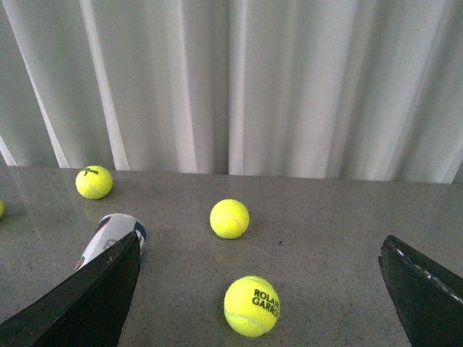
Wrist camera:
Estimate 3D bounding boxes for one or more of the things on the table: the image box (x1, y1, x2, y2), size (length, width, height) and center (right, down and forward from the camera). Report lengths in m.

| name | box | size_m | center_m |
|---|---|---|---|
| yellow tennis ball | [224, 276, 281, 337] | [0.058, 0.055, 0.066] | [0.023, 0.169, 0.341] |

